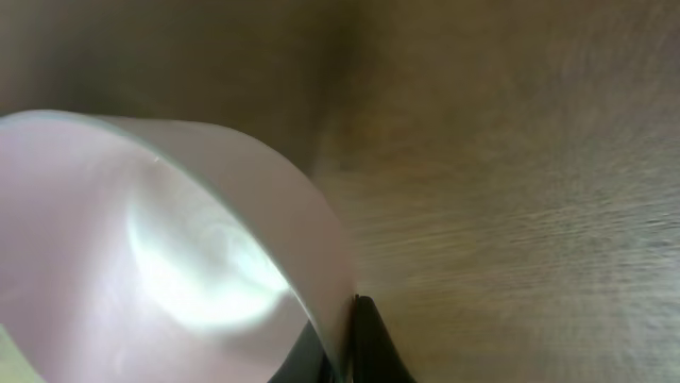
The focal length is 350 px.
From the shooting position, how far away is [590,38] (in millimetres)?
106

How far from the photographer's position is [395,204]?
0.489ft

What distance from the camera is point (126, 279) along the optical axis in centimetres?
12.9

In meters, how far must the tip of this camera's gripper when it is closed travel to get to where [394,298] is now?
0.08

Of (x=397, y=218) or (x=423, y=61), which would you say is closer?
(x=423, y=61)

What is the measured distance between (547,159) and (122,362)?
6.71 inches

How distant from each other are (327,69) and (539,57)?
0.08 metres

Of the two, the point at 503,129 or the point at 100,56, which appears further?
the point at 100,56

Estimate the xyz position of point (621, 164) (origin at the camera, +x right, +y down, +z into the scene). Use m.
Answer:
(0.094, -0.008, 0.112)

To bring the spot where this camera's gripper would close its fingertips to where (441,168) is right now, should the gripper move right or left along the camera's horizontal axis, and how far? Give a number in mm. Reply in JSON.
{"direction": "right", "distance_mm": 42}

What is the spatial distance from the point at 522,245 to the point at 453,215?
0.091 ft

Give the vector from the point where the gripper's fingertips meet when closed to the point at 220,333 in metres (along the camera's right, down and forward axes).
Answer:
(-0.046, 0.022, 0.040)

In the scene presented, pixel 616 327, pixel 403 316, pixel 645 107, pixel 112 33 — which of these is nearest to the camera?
pixel 645 107

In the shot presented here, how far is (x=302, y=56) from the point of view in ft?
0.48

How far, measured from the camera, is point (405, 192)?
5.73 inches

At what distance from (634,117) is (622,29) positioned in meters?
0.03

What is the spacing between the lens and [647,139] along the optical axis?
10.8 centimetres

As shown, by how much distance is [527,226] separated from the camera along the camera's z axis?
13.0cm

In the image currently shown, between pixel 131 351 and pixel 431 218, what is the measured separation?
0.418 feet

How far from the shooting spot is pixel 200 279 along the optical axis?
0.432ft

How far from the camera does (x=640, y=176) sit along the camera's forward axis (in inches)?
4.38

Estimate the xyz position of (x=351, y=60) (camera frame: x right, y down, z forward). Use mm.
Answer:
(6, -52, 138)

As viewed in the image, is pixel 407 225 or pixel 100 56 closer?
pixel 407 225

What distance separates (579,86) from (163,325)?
0.17 meters

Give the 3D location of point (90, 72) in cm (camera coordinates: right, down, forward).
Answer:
(-14.6, -7.0, 20.3)

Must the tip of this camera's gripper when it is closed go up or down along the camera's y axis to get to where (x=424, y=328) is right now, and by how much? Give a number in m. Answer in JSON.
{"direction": "down", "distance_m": 0.030}

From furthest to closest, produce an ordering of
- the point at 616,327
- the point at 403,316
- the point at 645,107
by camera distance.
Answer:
the point at 403,316
the point at 616,327
the point at 645,107
